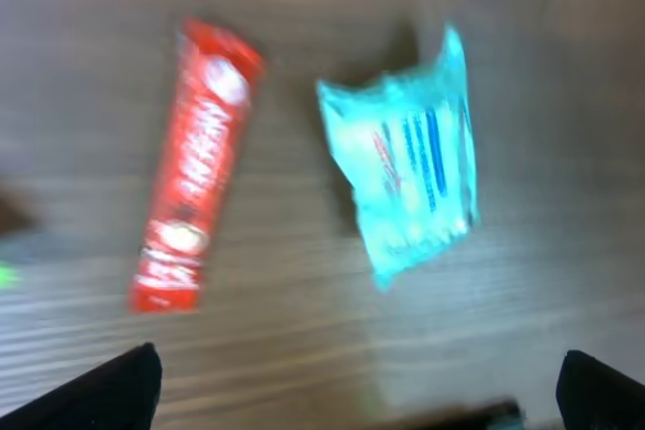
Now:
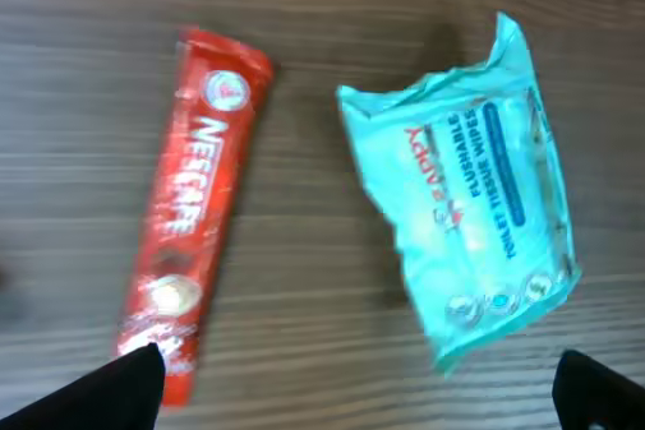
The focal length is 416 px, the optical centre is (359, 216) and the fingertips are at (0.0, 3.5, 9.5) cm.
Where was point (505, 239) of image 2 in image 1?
[430, 199]
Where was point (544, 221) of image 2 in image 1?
[459, 190]
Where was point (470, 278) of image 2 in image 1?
[405, 227]
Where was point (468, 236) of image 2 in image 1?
[406, 199]
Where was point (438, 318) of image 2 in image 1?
[381, 253]
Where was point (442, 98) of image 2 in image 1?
[397, 101]
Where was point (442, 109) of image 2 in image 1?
[397, 110]
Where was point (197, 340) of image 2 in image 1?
[203, 269]
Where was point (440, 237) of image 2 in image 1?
[386, 198]
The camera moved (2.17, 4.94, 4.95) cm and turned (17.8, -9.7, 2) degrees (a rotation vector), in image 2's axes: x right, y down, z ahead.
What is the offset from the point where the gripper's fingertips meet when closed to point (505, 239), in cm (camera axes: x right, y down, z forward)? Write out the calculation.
In image 1: (430, 199)
Lens distortion: small
Without the rotation = (430, 199) rotated by (-17.8, 9.7, -2) degrees = (512, 330)
Disparity in y = 330 − 239 = 91 px
Pixels from centre = 330 − 216 = 114 px
Depth = (focal length × move down − pixels from centre × move ahead) / disparity = (416 × 4.94 − 114 × 4.95) / 91 = (2055.04 − 564.3) / 91 = 1490.74 / 91 = 16.4 cm
Right of the camera = (x − centre x) × depth / focal length = (505 − 359) × 16.4 / 416 = 5.8 cm
Down from the camera = (y − centre y) × depth / focal length = (239 − 216) × 16.4 / 416 = 0.9 cm
From the fingertips = (right, down, depth) − fingertips = (5.8, 0.9, 16.4) − (0.0, 3.5, 9.5) = (5.8, -2.6, 6.9) cm
If I closed now, would that point be between the fingertips? no
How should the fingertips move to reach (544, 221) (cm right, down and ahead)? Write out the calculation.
In image 1: (459, 190)
Lens distortion: small
Without the rotation = (459, 190) rotated by (-17.8, 9.7, -2) degrees = (543, 319)
Disparity in y = 319 − 221 = 98 px
Pixels from centre = 319 − 216 = 103 px
Depth = (focal length × move down − pixels from centre × move ahead) / disparity = (416 × 4.94 − 103 × 4.95) / 98 = (2055.04 − 509.85) / 98 = 1545.19 / 98 = 15.8 cm
Right of the camera = (x − centre x) × depth / focal length = (544 − 359) × 15.8 / 416 = 7.0 cm
Down from the camera = (y − centre y) × depth / focal length = (221 − 216) × 15.8 / 416 = 0.2 cm
From the fingertips = (right, down, depth) − fingertips = (7.0, 0.2, 15.8) − (0.0, 3.5, 9.5) = (7.0, -3.3, 6.3) cm
If I closed now, would that point be between the fingertips? no
